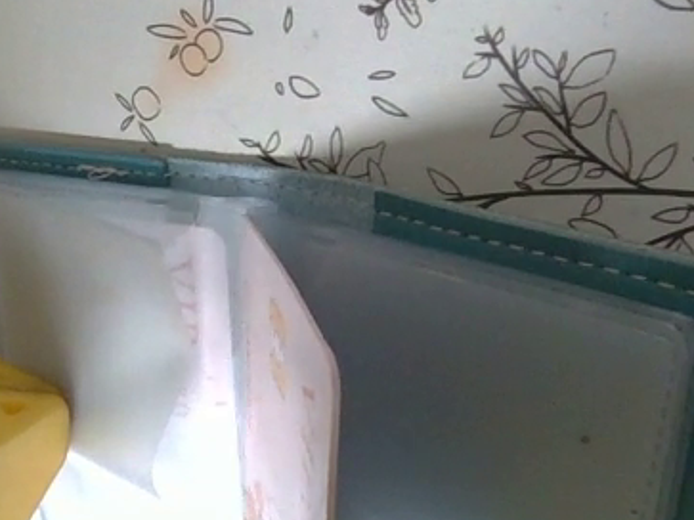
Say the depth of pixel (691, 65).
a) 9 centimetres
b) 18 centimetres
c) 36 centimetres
a
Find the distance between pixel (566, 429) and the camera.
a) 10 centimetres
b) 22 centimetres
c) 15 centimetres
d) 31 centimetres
a
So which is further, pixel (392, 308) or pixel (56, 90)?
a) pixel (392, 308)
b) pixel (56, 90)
b
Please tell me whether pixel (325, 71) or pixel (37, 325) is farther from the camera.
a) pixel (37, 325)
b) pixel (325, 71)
a
